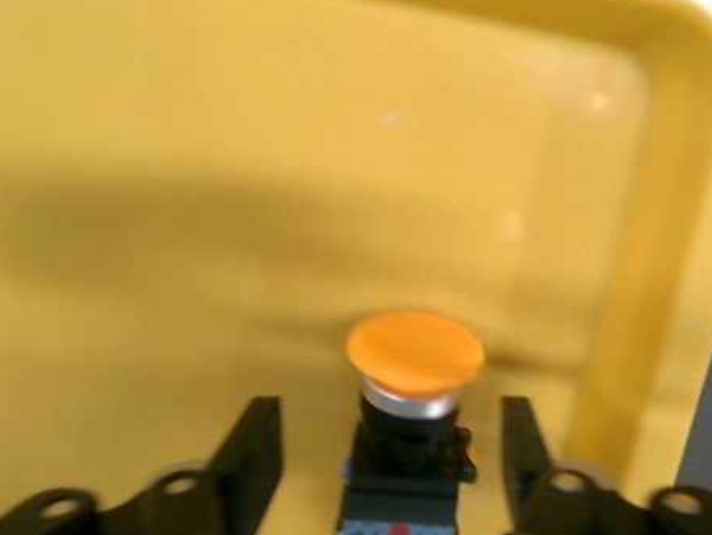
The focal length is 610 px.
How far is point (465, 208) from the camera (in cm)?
18.9
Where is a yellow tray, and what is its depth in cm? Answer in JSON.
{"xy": [246, 102], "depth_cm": 18.1}
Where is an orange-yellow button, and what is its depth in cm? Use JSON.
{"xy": [418, 355], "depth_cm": 16.8}
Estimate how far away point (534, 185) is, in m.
0.19
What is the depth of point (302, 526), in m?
0.21
